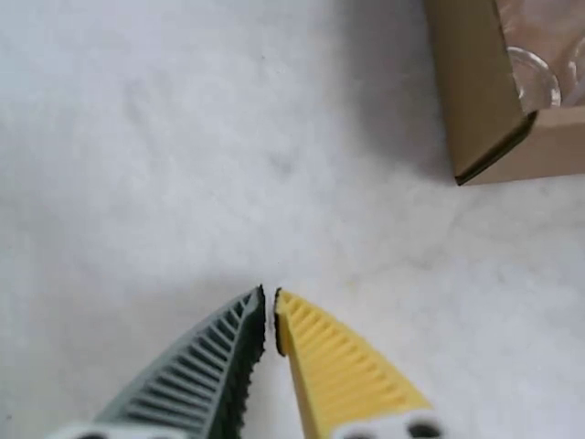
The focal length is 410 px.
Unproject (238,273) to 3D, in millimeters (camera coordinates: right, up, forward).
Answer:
(-20, -19, 148)

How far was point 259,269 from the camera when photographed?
0.484 ft

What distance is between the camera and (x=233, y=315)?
0.357 feet

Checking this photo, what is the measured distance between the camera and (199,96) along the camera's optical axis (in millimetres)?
161

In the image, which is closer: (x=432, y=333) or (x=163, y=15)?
(x=432, y=333)

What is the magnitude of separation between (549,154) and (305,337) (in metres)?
0.083

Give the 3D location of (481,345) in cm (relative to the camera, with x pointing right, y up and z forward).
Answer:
(6.3, -4.2, 13.9)

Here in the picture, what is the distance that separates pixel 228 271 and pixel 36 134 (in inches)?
3.66

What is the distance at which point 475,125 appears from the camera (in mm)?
124

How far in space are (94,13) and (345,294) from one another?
5.96 inches

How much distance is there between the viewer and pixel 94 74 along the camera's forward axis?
0.539ft

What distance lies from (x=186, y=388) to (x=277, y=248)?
7.2 cm

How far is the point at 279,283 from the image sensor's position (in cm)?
14.6

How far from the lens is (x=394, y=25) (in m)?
0.162

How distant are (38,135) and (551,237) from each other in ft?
0.634

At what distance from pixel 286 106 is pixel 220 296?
7.6 cm

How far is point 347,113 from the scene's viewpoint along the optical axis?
0.513ft

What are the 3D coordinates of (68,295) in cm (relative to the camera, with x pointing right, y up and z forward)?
(-8.1, -2.7, 14.9)

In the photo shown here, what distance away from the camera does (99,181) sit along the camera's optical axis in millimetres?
156
